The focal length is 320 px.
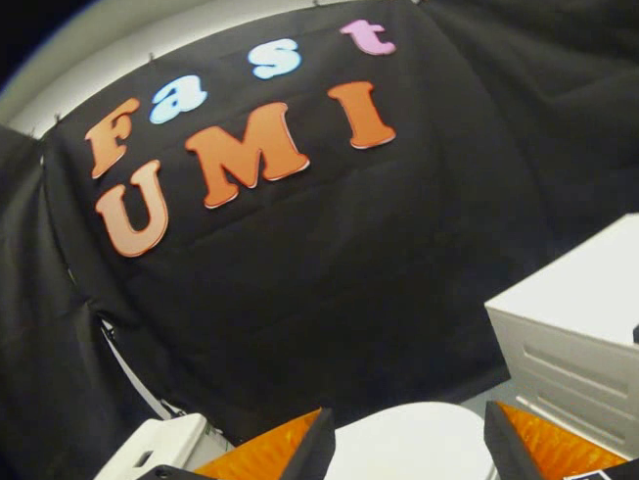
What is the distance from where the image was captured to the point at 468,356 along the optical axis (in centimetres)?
108.3

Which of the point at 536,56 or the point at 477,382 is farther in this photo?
the point at 477,382

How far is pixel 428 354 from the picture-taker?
109.1 cm

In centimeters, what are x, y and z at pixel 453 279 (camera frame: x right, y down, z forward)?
(48.1, 15.9, 107.5)

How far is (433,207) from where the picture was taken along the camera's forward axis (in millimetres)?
1074

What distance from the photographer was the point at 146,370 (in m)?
1.221

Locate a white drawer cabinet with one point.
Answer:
[633, 350]

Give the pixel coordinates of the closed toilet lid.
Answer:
(398, 477)

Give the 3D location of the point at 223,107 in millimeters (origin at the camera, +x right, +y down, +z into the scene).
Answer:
(-399, -582, 1102)

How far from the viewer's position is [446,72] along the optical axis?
1086mm

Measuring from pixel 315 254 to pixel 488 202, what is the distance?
66.7 cm

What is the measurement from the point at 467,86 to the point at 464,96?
0.199 ft

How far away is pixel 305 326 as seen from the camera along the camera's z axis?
1.099m

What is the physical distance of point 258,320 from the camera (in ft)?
3.647

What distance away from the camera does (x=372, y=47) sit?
1.126 m

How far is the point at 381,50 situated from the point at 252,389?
66.03 inches

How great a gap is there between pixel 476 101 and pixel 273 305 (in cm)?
116.9

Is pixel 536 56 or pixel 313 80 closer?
pixel 536 56
